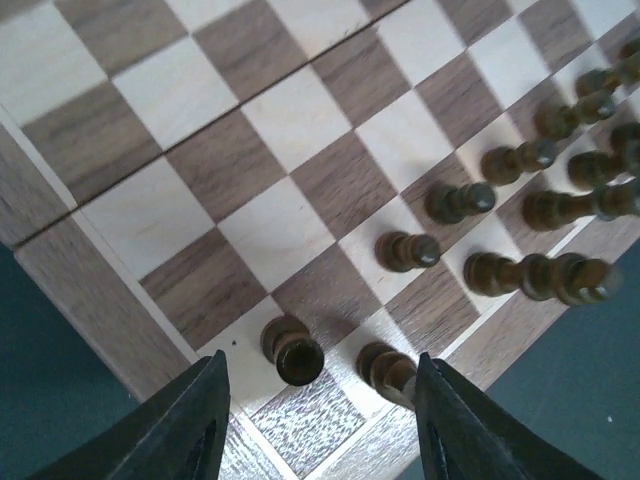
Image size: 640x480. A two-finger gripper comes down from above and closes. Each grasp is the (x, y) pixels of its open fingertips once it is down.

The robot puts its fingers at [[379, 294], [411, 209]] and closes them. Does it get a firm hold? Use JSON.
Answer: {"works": true}

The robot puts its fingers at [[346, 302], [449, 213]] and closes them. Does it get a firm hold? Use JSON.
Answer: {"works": false, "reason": "blocked"}

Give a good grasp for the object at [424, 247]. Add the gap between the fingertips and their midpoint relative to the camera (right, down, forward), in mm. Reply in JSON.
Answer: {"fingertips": [[396, 203], [398, 301]], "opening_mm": 35, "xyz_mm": [27, 4, 141]}

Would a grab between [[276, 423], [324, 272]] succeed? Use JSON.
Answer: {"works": true}

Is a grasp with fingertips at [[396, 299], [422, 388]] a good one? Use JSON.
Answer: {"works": false, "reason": "misses"}

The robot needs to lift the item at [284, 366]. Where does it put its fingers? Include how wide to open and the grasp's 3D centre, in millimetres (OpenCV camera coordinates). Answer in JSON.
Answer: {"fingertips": [[242, 379], [329, 309]], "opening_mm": 36, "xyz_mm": [-11, 33, 130]}

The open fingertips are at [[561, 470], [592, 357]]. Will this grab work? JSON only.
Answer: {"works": false, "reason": "misses"}

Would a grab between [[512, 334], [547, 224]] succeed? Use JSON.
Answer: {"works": true}

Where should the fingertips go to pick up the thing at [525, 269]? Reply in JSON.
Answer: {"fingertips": [[503, 341], [538, 208]]}

